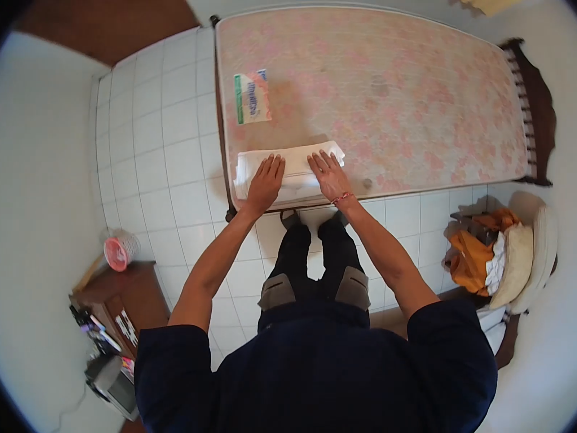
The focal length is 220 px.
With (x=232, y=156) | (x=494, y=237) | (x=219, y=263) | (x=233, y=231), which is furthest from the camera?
(x=494, y=237)

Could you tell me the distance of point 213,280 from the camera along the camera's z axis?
17.59 inches

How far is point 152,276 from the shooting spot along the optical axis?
5.119ft

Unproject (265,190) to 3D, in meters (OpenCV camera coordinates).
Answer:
(-0.060, -0.069, 0.577)

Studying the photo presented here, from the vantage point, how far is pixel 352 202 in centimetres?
56.5

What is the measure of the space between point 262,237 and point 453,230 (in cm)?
141.4

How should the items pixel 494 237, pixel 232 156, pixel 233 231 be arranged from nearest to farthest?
pixel 233 231
pixel 232 156
pixel 494 237

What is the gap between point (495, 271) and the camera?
3.093ft

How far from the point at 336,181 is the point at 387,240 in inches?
8.32

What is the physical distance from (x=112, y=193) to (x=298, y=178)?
69.65 inches

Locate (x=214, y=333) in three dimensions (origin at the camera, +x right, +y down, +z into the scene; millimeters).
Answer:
(-667, 1034, 1705)

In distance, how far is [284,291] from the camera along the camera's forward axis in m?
0.69

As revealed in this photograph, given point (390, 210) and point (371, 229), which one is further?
point (390, 210)

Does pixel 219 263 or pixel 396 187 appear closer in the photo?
pixel 219 263

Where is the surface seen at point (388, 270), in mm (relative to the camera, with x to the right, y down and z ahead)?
(217, 119, 440)

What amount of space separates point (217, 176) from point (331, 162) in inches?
39.62

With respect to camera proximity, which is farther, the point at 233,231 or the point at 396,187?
the point at 396,187

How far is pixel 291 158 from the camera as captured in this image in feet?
2.09

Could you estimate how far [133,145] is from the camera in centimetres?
136.1

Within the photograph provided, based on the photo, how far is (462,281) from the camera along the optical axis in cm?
121.8

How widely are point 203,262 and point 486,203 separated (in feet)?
7.17

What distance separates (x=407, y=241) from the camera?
1481 millimetres

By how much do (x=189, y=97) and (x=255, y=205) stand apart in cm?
123.6
